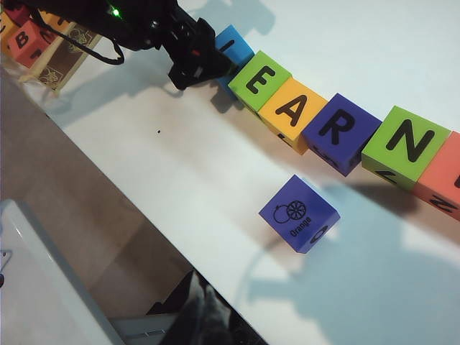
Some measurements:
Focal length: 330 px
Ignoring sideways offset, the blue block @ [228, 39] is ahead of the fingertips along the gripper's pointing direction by 331 mm.
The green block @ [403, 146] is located 253 mm from the end effector's fingertips.
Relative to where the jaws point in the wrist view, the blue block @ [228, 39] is 15 mm up.
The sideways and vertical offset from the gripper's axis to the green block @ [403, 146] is 152 mm right and 49 mm down.
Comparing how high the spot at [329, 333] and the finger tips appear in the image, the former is lower.
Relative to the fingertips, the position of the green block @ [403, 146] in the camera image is higher.
